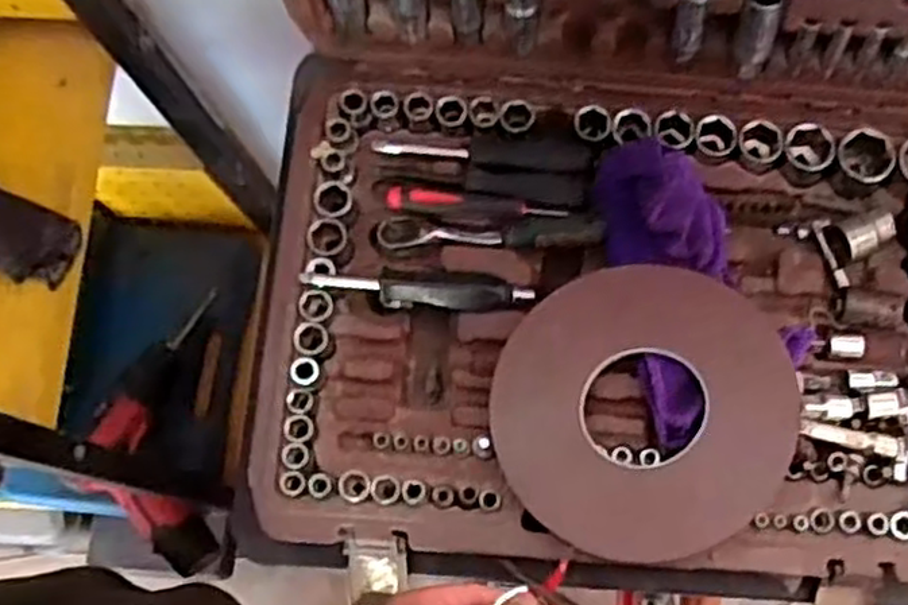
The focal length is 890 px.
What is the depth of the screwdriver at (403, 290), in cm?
57.9
